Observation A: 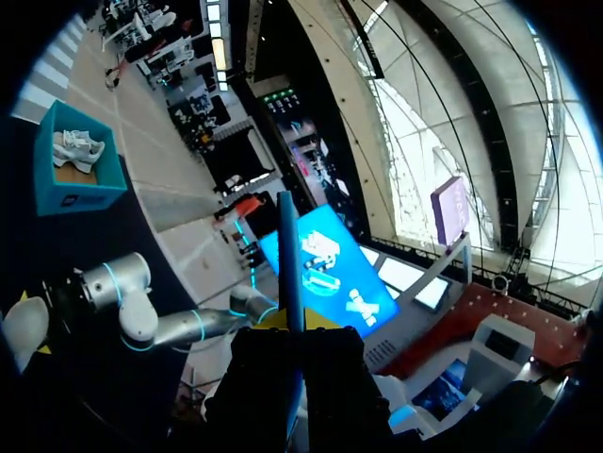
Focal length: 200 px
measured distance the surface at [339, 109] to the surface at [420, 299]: 5.7 m.
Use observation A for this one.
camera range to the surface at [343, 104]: 5.1 m.
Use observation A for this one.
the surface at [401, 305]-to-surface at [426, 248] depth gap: 2.8 m.
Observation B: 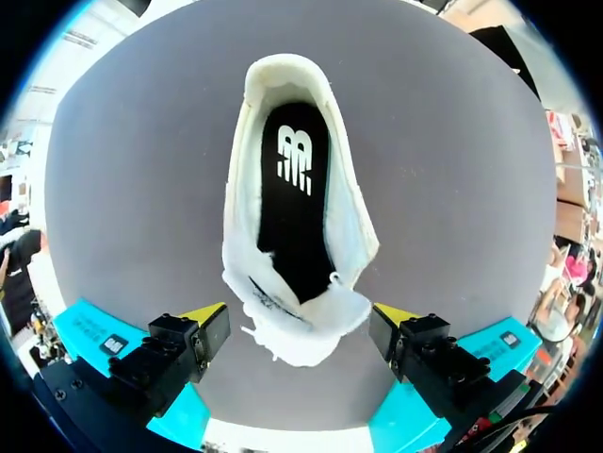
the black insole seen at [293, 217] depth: 0.2 m.
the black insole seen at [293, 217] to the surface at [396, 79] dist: 0.2 m.
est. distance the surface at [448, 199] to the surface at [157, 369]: 0.3 m.
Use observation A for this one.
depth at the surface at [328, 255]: 1.5 m.
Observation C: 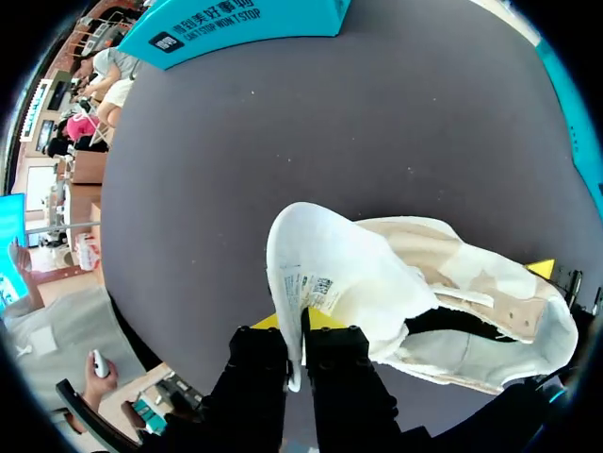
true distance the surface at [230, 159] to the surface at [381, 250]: 0.2 m.
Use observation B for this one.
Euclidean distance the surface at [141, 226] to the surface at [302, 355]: 0.3 m.
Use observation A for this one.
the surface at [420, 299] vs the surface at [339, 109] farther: The surface at [339, 109].
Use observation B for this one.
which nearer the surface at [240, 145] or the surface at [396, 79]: The surface at [240, 145].
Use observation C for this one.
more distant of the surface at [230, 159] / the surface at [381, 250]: The surface at [230, 159].
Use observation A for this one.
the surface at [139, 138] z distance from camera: 2.4 m.
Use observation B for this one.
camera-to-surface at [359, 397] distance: 0.3 m.
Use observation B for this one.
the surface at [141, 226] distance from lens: 0.2 m.
